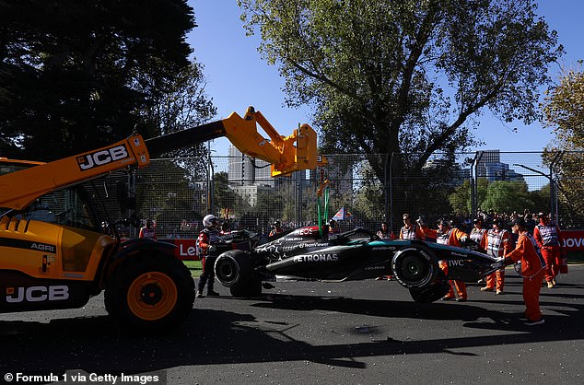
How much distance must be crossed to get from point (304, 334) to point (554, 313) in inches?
177

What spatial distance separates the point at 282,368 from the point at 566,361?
3.25 meters

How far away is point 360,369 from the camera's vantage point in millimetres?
5246

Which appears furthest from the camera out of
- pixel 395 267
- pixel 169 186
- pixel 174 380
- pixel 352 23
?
pixel 352 23

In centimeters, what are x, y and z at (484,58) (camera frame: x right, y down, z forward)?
(806, -562, 2005)

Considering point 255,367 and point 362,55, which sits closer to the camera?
point 255,367

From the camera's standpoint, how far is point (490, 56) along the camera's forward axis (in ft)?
65.7

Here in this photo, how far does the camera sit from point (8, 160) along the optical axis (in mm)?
6492

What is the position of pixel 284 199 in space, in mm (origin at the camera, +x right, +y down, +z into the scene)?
(-267, 236, 16297)

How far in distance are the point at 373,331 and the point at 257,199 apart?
9.67 meters

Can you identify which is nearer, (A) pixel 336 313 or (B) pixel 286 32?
(A) pixel 336 313

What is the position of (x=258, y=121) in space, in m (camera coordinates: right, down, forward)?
(-0.60, -1.27, 8.48)

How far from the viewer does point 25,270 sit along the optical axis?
19.7ft

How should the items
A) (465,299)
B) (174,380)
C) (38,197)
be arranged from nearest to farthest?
(174,380)
(38,197)
(465,299)

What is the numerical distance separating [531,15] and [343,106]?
883 centimetres

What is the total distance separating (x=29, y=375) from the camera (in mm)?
5023

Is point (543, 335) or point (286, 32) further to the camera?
point (286, 32)

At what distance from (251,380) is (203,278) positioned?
549 centimetres

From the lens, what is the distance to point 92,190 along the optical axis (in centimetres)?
715

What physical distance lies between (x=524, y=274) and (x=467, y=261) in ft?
3.01

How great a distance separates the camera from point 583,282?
11836 mm

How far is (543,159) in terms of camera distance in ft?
51.8

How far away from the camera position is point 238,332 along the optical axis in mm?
6922
